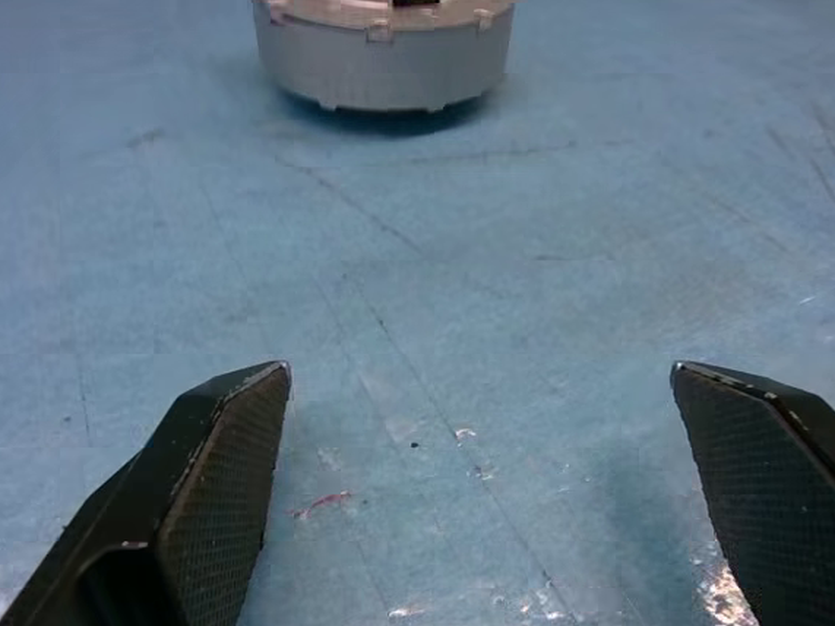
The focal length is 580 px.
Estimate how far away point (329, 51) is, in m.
0.17
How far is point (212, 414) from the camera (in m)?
0.07
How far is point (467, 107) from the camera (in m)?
0.21
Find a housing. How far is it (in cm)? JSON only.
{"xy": [383, 54], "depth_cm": 17.5}
